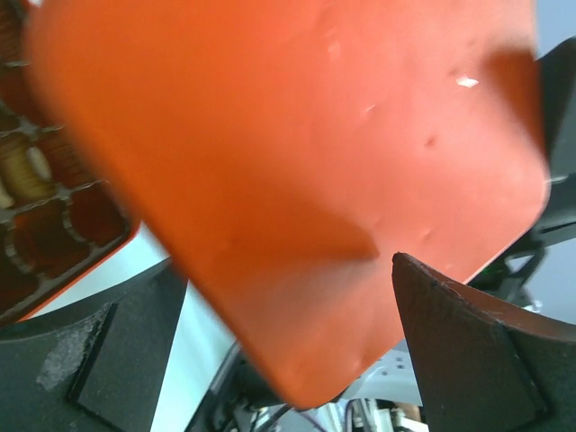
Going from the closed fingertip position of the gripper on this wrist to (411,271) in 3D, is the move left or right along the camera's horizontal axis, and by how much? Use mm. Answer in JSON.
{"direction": "right", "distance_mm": 44}

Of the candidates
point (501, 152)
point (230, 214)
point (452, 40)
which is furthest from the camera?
point (501, 152)

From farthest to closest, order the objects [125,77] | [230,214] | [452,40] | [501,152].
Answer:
[501,152] → [452,40] → [230,214] → [125,77]

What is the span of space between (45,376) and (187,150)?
64 millimetres

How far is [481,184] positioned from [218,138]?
0.432 ft

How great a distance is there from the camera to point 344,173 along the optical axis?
131 millimetres

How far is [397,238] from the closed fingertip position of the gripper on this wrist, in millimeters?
49

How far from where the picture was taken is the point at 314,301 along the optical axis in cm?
14.1

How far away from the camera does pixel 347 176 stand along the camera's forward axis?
13.2 centimetres

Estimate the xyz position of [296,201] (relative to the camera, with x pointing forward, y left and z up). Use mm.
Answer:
(125, -2, 6)

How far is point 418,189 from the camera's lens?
0.151 meters

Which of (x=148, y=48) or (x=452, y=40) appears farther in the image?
(x=452, y=40)

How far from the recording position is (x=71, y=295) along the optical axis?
265 millimetres

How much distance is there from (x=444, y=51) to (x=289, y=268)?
0.104m

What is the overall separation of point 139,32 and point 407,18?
9.1 centimetres

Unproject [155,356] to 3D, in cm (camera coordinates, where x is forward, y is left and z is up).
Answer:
(11.6, 4.5, -4.6)

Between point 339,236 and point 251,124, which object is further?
point 339,236

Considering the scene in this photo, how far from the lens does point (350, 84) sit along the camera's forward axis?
12.2cm

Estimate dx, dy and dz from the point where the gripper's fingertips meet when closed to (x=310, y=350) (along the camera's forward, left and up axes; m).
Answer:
(0.000, -0.010, -0.039)

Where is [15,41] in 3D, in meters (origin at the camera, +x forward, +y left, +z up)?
(0.230, 0.182, 0.117)

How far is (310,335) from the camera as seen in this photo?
14.7 cm

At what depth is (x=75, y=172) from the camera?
0.255 meters

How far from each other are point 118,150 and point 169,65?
0.088 feet

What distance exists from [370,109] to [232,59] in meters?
0.054

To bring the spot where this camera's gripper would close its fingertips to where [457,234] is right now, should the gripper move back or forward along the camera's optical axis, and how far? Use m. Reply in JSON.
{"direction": "forward", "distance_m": 0.023}

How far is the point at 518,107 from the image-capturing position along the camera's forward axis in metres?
0.166

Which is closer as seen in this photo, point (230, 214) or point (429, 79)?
point (230, 214)
